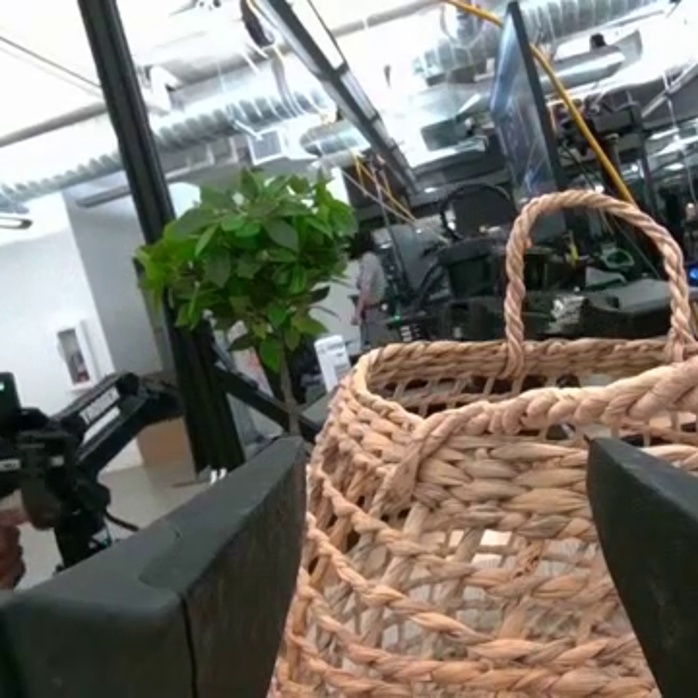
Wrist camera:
<question>As the gripper's camera sees it, which way, up or down, to aim at the basket @ column 454, row 602?</question>
<answer>down</answer>
<question>Looking down the gripper's axis, how far ahead of the tips is the basket @ column 454, row 602? Round it. Spell it out.</question>
<answer>two inches</answer>
